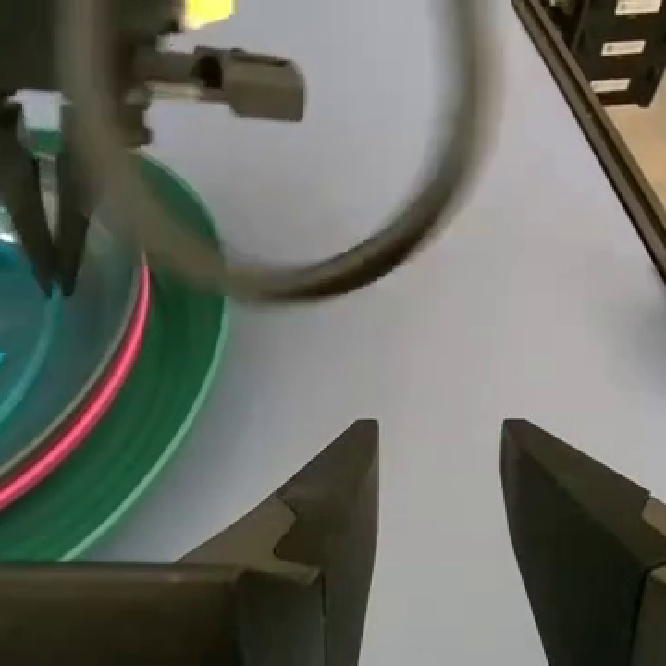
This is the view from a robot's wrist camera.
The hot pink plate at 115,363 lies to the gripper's left.
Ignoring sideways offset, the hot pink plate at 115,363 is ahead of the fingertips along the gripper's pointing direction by 10.6 cm.
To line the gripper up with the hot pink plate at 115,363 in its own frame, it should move 10.8 cm left and 2.8 cm down.
